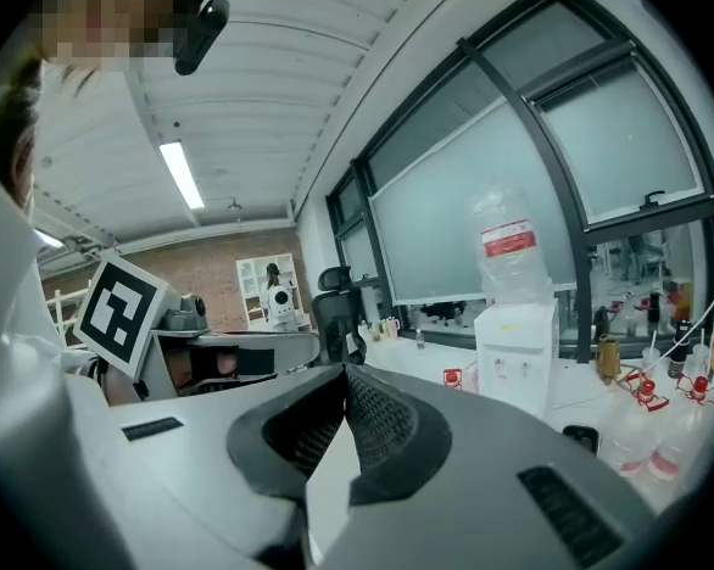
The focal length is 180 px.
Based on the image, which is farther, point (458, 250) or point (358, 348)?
point (358, 348)

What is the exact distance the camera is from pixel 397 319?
1918 mm

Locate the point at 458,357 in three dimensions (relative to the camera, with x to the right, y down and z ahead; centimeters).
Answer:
(76.1, 54.6, 124.4)

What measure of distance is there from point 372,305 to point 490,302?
1.950 m

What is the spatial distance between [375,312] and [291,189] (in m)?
2.429

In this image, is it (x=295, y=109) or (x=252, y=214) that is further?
(x=252, y=214)

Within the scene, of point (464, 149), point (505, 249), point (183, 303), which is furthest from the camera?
point (464, 149)

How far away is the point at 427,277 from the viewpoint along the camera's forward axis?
1628 millimetres

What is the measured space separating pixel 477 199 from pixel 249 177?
2744mm

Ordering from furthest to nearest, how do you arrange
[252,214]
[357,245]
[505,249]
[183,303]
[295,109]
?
[252,214] > [357,245] > [295,109] > [505,249] > [183,303]

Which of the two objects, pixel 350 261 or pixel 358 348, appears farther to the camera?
pixel 350 261

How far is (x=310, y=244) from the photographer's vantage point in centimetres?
310.3

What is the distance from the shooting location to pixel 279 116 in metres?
1.329

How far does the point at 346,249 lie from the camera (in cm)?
275.1

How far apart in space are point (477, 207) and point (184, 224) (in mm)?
3941

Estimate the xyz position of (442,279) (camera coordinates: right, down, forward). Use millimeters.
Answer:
(727, -42, 1485)

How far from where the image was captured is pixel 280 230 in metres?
3.428

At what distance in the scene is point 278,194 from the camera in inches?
109.62

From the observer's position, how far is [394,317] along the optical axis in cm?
192.0

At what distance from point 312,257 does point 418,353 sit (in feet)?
7.585

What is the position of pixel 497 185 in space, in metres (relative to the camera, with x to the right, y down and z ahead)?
(0.509, -0.349, 0.519)

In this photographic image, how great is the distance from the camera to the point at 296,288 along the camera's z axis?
3394mm

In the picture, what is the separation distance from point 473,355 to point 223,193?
357.6cm
